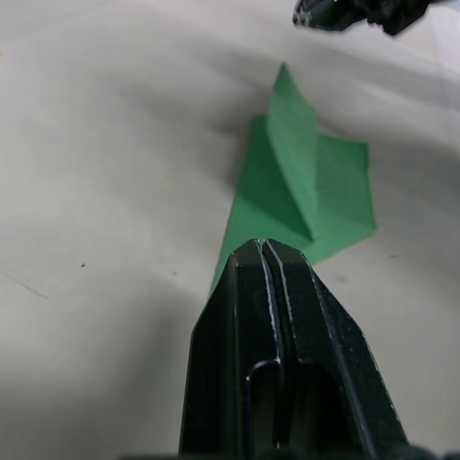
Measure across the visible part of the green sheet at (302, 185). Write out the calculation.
Physical size: about 7.2 cm
Endpoints: (242, 171), (370, 202)
Size in the image = sqrt((370 - 242)^2 + (202 - 171)^2) = 132 px
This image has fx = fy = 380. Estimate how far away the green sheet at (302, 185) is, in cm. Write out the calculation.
Depth = focal length * physical size / size in the image = 380 * 7.2 / 132 = 20.7 cm
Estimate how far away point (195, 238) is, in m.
0.158
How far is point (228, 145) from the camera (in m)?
0.207
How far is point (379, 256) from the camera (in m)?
0.176
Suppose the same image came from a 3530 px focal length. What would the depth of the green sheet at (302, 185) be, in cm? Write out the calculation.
Depth = focal length * physical size / size in the image = 3530 * 7.2 / 132 = 192.5 cm
